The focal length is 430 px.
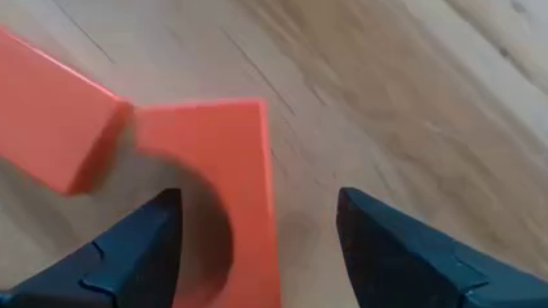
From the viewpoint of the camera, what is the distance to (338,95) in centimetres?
12.2

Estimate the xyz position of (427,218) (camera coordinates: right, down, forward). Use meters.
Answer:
(0.042, 0.018, 0.124)

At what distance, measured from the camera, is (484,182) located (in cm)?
12.5

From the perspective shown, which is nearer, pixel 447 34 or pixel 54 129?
pixel 54 129

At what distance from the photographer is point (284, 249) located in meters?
0.12

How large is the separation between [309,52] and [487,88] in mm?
51

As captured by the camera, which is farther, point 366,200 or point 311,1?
point 311,1

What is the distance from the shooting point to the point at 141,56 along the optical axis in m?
0.12

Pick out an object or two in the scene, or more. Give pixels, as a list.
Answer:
- arched cut-out (224, 184)

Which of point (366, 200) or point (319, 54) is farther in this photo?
point (319, 54)

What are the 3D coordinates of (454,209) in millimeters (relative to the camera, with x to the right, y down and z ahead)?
(49, 15, 124)

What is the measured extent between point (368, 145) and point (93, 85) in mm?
75

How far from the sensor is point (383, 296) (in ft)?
0.28

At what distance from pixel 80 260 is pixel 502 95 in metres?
0.12

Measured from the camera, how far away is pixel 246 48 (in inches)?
4.69

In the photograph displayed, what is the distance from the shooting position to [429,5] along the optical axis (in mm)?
125

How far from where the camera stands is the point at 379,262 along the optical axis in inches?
3.43
